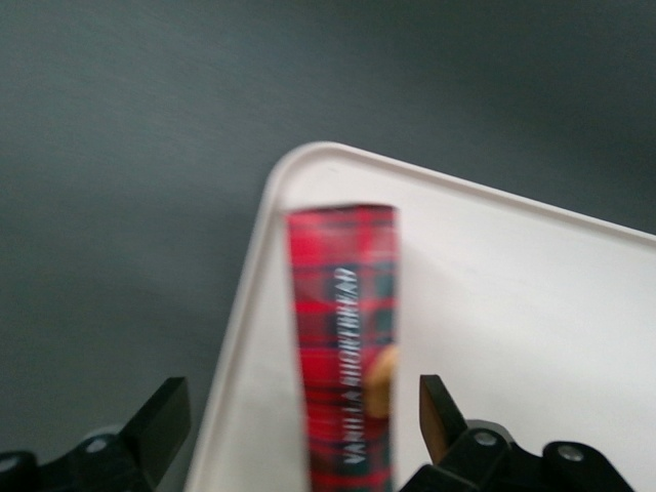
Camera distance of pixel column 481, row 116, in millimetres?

Approximately 238mm

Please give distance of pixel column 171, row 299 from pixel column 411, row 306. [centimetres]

Approximately 14.6cm

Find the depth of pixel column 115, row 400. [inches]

Approximately 9.6in

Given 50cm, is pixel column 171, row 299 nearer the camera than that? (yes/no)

Yes

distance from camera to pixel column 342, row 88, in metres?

Approximately 0.236m

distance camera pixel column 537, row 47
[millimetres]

Approximately 237mm

